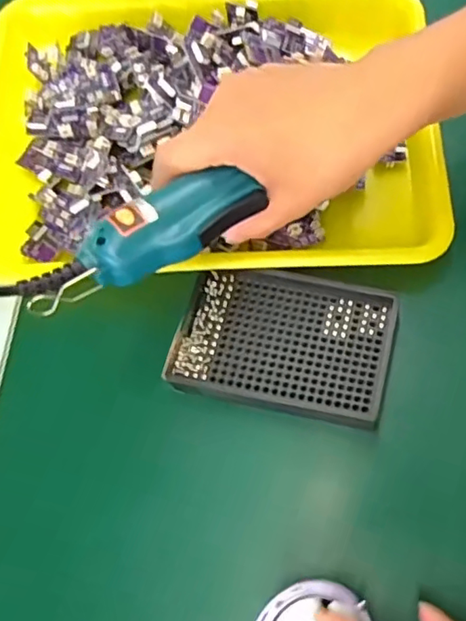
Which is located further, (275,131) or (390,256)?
(390,256)

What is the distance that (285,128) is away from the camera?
296 millimetres

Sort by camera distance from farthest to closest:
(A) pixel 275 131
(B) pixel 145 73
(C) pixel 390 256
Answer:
(B) pixel 145 73 → (C) pixel 390 256 → (A) pixel 275 131

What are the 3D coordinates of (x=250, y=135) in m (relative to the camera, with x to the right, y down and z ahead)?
(0.014, -0.090, 0.299)

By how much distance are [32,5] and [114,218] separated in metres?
0.28

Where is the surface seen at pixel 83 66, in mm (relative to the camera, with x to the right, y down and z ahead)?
(-100, -176, 455)

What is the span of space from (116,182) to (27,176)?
83mm

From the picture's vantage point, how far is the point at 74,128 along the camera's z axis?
0.44 meters

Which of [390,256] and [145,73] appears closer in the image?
[390,256]

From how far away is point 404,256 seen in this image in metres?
0.35

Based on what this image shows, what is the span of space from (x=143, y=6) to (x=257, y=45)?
0.11 m

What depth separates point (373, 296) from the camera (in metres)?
0.35

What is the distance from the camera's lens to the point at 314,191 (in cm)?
31.8

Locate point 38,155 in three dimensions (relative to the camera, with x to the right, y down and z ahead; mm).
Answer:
(-132, -108, 446)

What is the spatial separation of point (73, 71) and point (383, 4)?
249 millimetres

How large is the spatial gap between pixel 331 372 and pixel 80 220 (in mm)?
207

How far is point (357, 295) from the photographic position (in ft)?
1.16

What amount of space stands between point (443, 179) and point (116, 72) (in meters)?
0.26

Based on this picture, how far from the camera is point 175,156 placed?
32.3 cm

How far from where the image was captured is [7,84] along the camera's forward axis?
1.582 feet

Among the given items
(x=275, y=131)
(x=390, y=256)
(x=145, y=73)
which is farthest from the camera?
(x=145, y=73)

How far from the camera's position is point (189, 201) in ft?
1.04
